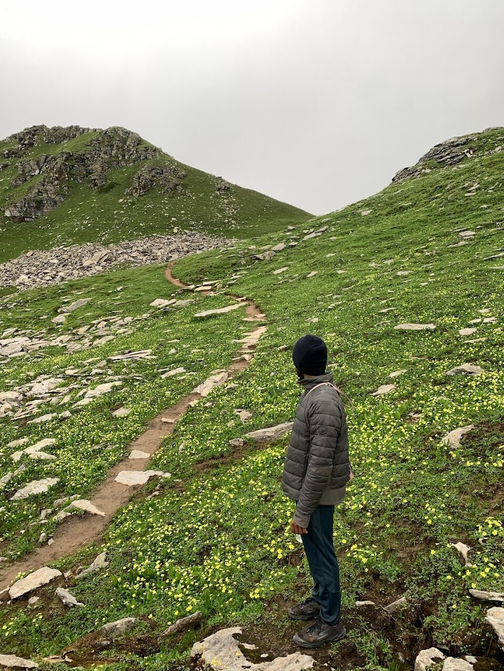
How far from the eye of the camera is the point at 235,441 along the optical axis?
48.8ft

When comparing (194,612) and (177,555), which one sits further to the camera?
(177,555)

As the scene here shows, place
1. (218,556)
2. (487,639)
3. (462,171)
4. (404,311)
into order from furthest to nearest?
(462,171), (404,311), (218,556), (487,639)

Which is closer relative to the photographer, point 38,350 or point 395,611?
point 395,611

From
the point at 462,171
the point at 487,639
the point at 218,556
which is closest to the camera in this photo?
the point at 487,639

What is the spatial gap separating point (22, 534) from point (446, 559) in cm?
1235

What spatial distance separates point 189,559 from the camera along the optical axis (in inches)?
380

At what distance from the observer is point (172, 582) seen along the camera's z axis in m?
9.05

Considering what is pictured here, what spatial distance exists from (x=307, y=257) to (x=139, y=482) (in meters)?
42.1

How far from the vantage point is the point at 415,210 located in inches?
2061

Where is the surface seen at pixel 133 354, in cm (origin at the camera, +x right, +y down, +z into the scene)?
(-885, 145, 2812)

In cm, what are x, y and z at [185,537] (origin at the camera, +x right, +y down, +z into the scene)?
(-185, 561, 1048)

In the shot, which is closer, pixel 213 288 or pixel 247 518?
pixel 247 518

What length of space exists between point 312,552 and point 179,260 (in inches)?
2810

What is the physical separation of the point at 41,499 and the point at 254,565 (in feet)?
30.0

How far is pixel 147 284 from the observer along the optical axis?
57.3 meters

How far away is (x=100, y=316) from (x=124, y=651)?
41.9 meters

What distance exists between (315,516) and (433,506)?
151 inches

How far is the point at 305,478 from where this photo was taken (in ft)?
21.2

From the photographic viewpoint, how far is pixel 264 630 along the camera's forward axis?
713cm

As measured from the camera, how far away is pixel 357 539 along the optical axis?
866 cm

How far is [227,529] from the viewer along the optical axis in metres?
10.3

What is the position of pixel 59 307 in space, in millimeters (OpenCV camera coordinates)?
(-26378, -3897, 51719)
